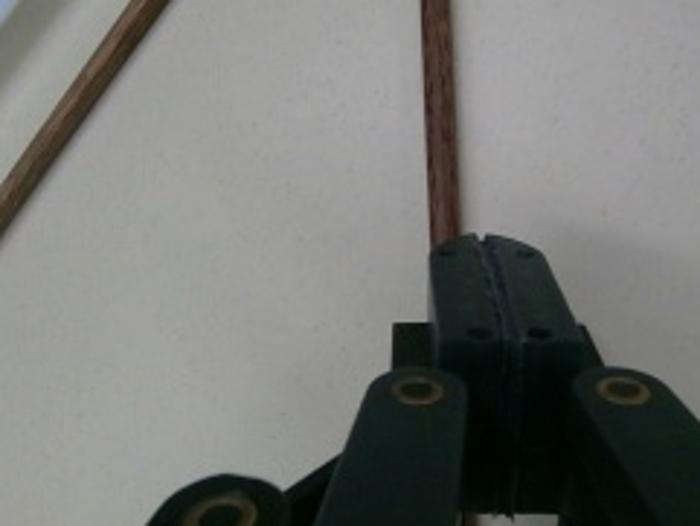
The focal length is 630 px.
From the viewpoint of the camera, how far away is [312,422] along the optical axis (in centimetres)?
12.9

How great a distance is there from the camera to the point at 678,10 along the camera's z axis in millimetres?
111

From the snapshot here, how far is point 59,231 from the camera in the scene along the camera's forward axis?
0.571 ft

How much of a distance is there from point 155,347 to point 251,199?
1.60 inches

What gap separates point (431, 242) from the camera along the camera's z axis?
0.410 ft

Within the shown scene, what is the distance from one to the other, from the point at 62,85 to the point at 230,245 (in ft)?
0.26

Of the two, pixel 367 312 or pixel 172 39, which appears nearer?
pixel 367 312

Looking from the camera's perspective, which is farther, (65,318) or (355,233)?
(65,318)

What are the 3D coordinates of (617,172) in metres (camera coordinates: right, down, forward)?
(0.049, -0.017, 0.111)

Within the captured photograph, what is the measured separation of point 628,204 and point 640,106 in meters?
0.02

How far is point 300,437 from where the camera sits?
0.425ft

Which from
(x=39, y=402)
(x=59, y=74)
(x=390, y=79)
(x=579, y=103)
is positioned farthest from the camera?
(x=59, y=74)

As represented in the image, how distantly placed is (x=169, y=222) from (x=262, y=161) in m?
0.03

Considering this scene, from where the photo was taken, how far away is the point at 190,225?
0.15 metres

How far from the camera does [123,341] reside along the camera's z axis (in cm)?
15.6

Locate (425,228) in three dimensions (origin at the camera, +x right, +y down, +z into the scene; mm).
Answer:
(15, -7, 126)

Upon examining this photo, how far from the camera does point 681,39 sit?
110mm

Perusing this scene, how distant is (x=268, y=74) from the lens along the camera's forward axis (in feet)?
0.50

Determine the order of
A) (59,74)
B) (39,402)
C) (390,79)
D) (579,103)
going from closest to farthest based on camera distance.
(579,103), (390,79), (39,402), (59,74)

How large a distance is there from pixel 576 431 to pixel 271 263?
0.290 feet

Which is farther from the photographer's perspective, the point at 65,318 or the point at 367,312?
the point at 65,318

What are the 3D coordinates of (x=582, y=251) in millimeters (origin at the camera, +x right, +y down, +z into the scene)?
(42, -2, 111)

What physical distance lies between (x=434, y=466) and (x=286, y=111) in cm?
10.9
